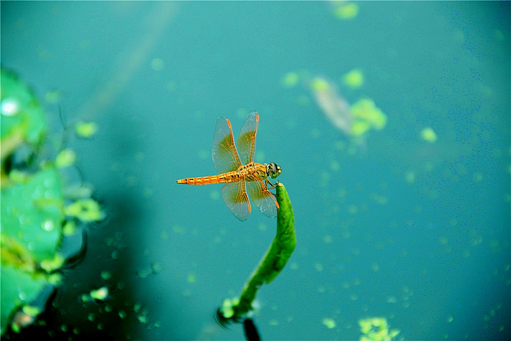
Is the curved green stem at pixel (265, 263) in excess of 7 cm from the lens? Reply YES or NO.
YES
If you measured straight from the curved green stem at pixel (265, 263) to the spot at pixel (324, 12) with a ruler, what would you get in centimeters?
9.1 cm or so.
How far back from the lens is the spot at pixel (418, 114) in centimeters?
I'd say 19.2 cm.
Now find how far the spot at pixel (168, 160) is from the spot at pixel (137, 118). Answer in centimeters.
1.9 cm or so.
